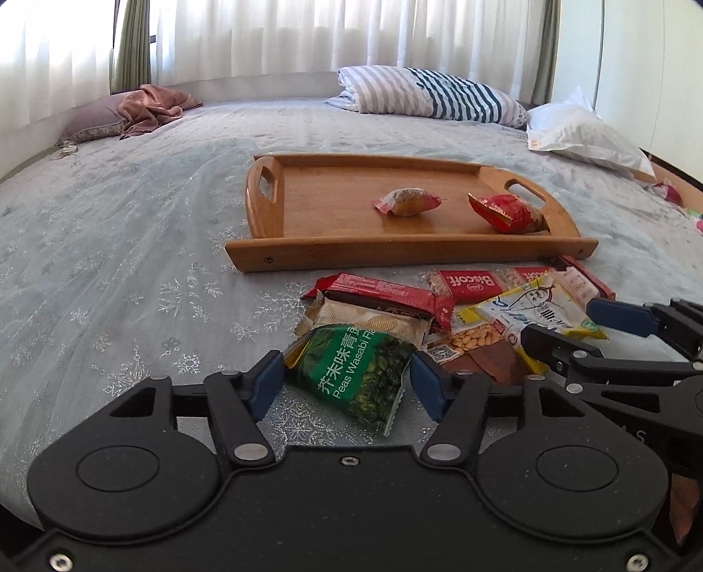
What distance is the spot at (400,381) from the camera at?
Somewhere near 13.7 centimetres.
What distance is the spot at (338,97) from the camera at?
Somewhere near 134.0 centimetres.
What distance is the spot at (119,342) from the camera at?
Somewhere near 16.5 centimetres.
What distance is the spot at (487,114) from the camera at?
Somewhere near 127.0 centimetres.
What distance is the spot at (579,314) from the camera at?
Somewhere near 18.3 centimetres.
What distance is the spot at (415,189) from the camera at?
Somewhere near 31.9 centimetres.
